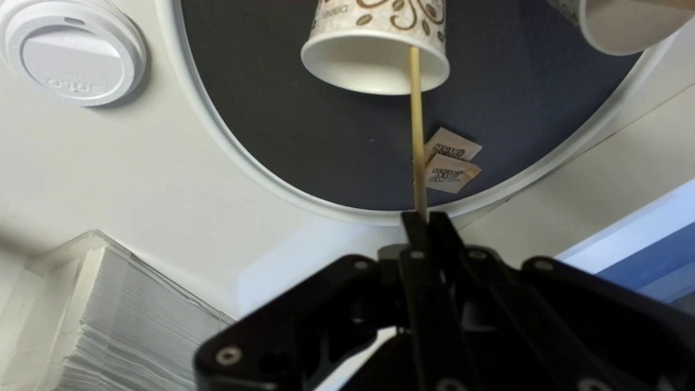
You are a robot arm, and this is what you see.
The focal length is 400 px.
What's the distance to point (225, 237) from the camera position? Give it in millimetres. Approximately 474 mm.
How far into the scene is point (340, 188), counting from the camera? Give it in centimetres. Approximately 43.0 cm.
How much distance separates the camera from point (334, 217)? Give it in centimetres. Approximately 44.5 cm.
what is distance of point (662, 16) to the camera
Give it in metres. Approximately 0.248 m.
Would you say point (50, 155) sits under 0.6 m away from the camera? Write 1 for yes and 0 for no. 1
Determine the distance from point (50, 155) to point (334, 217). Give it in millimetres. Approximately 273 mm.
